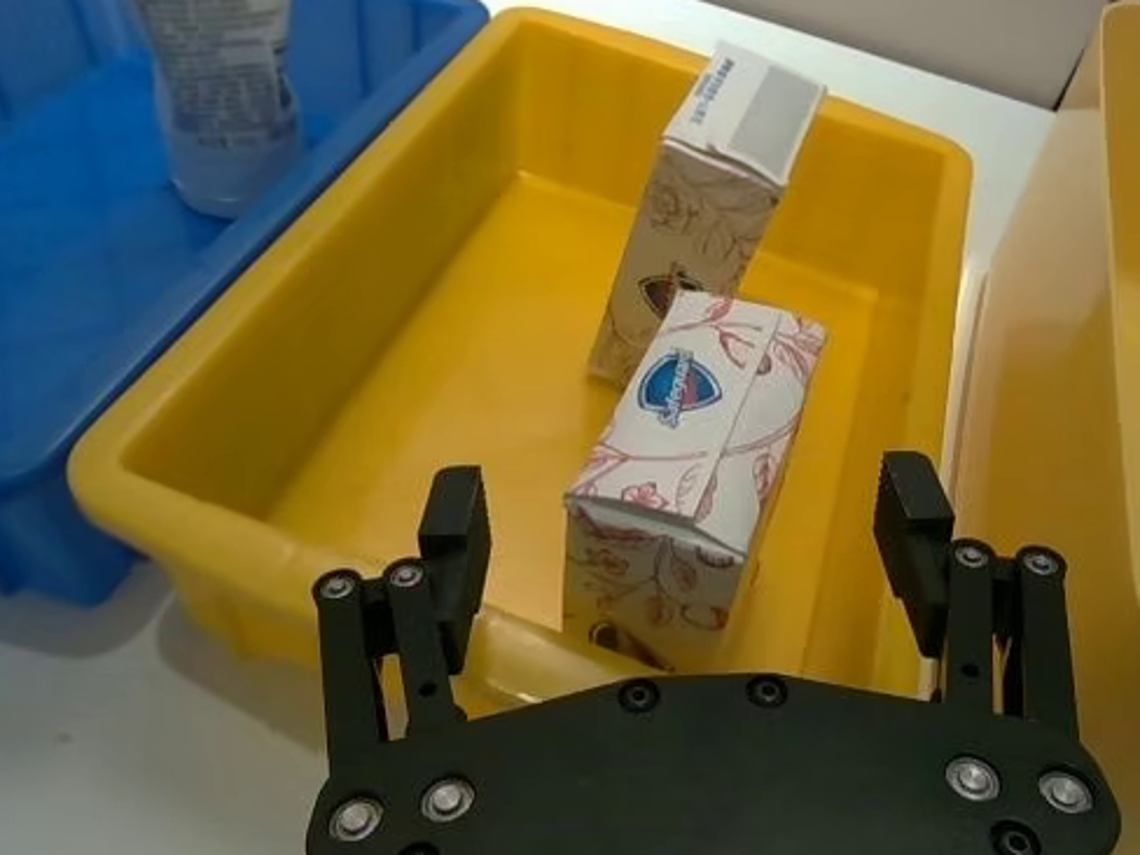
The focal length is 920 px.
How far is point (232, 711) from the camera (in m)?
0.226
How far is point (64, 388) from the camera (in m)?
0.198
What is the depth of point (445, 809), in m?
0.107
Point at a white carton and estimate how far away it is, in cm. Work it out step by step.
Position in the image: (671, 496)
Endpoints: (597, 444), (769, 505)
Size in the image = sqrt((769 - 597)^2 + (505 - 444)^2) = 182 px
Physical size ≈ 3.3 cm
Distance from the camera = focal length * physical size / size in the image = 920 * 3.3 / 182 = 16.7 cm
